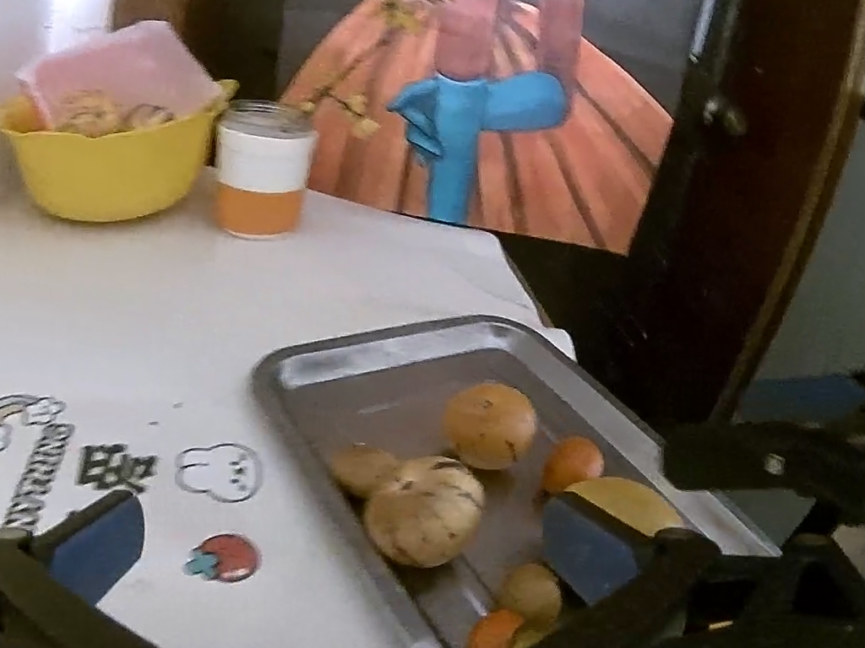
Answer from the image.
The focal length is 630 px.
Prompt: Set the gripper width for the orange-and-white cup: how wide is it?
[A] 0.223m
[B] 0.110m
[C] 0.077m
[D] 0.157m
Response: C

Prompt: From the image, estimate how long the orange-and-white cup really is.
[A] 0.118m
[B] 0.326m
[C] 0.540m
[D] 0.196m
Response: A

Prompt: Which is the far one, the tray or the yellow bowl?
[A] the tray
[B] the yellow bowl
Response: B

